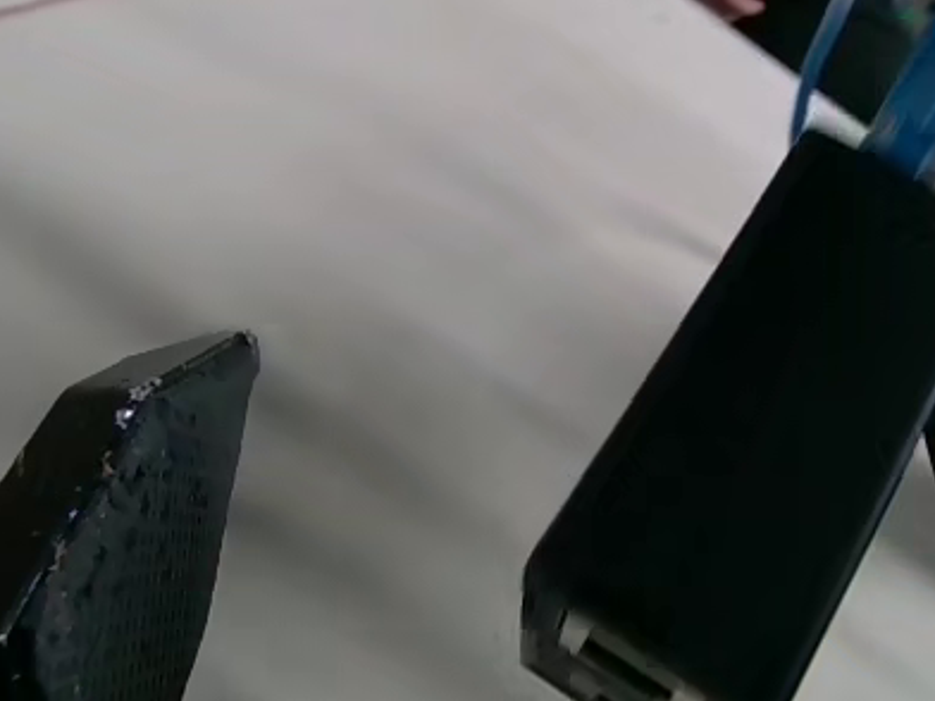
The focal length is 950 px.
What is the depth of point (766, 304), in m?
0.087
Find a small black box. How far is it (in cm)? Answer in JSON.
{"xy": [688, 578], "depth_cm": 7.7}
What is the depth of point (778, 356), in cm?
8.5
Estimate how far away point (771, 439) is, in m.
0.082
